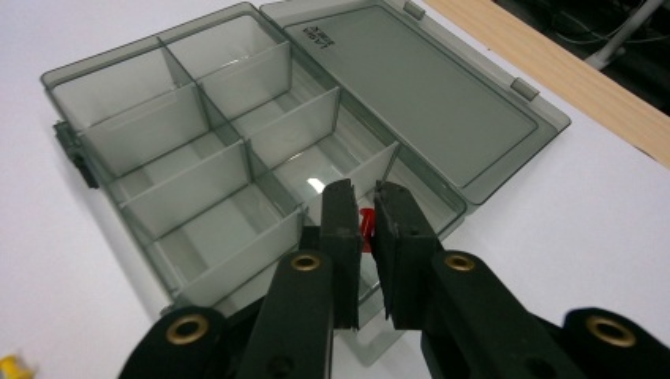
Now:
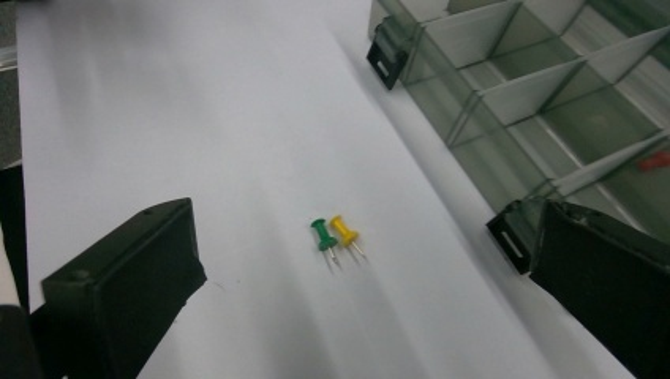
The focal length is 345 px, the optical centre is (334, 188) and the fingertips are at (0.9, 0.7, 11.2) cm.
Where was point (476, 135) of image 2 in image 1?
[144, 240]
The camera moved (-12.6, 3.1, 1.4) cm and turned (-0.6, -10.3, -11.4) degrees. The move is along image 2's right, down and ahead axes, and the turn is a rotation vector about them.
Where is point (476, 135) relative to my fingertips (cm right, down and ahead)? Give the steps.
Same point in image 1: (144, 240)
Lens distortion: small
Corrected for the turn = (144, 240) rotated by (0.6, 10.3, 11.4) degrees = (213, 203)
Shift in x = 213 - 476 = -263 px
Pixels from centre = 213 - 334 = -121 px
Depth = (focal length · move right - pixels from centre · move ahead) / shift = (345 · (-12.6) - (-121) · 1.4) / (-263) = (-4347 - (-169.4)) / (-263) = -4177.6 / (-263) = 15.9 cm
Right of the camera = (x - centre x) · depth / focal length = (476 - 334) · 15.9 / 345 = 6.5 cm
Down from the camera = (y - centre y) · depth / focal length = (135 - 188) · 15.9 / 345 = -2.4 cm
From the fingertips = (right, down, depth) - fingertips = (6.5, -2.4, 15.9) - (0.9, 0.7, 11.2) = (5.6, -3.1, 4.7) cm
Between the fingers? no
